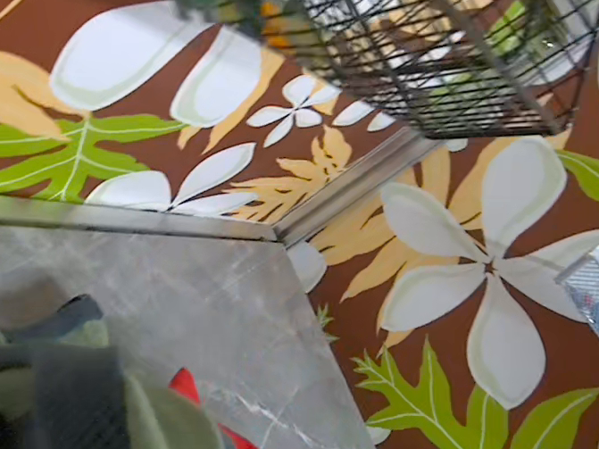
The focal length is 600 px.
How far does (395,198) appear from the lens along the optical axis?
768mm

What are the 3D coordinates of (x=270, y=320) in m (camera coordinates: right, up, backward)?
(-0.036, -0.094, -0.653)

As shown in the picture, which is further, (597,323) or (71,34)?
(597,323)

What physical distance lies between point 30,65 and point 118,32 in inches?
2.33

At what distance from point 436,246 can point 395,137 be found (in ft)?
0.418

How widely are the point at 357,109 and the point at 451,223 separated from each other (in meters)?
0.185

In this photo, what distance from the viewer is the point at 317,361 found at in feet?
2.253

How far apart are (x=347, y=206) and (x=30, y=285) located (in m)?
0.456

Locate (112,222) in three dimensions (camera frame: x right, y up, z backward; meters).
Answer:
(-0.174, 0.002, -0.530)

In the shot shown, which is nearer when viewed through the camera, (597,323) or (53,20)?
(53,20)

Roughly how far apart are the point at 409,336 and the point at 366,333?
0.054 meters

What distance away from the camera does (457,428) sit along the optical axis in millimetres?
714

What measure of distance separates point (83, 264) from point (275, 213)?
35.2 cm

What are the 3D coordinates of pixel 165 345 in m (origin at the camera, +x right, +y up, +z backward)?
(-0.116, -0.094, -0.502)

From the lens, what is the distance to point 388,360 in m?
0.759

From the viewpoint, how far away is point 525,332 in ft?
2.249

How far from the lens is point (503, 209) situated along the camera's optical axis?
27.67 inches

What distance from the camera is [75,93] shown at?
39.8 centimetres

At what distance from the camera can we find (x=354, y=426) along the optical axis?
0.682 m

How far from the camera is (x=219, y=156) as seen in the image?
57.8cm
